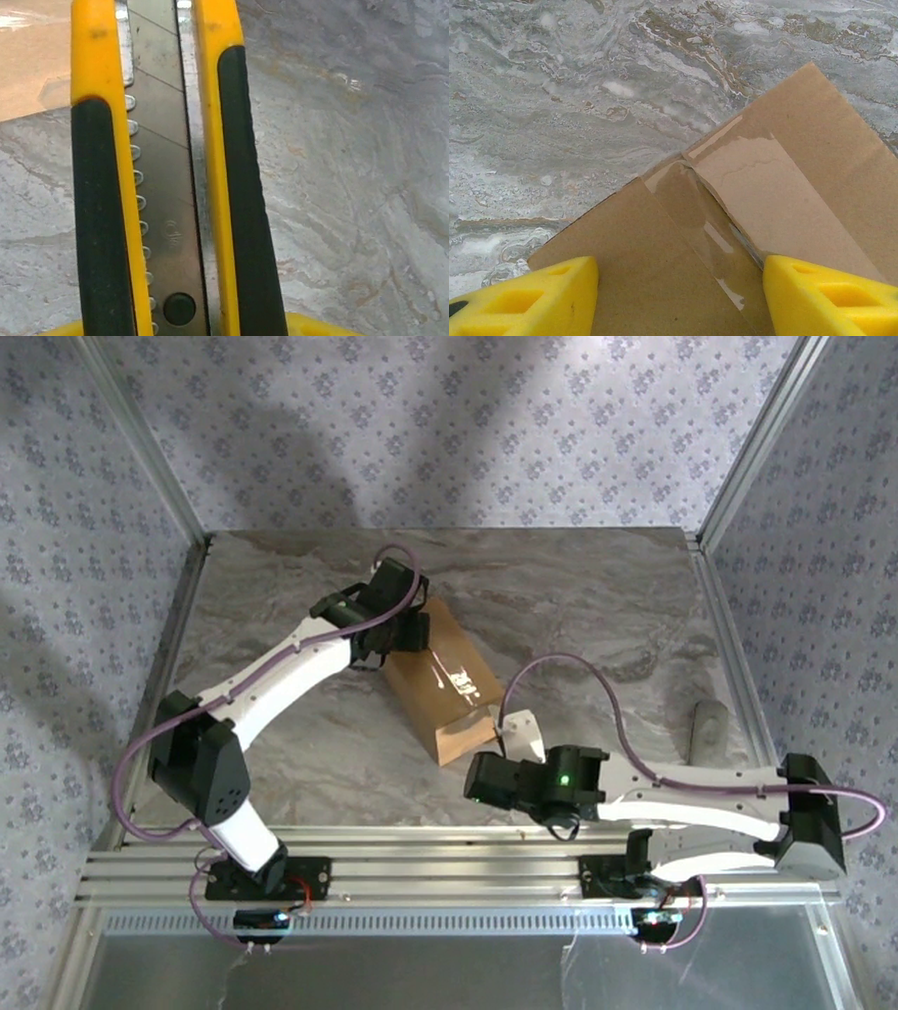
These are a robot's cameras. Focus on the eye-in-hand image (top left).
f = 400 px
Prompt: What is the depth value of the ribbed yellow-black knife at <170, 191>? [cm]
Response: 7.8

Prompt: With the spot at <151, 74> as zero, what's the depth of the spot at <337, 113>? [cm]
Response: 16.8

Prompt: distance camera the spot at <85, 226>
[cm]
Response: 6.1

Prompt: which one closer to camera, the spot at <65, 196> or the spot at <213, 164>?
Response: spot at <213, 164>

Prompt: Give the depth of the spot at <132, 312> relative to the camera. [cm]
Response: 6.0

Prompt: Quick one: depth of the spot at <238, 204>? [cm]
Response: 6.8

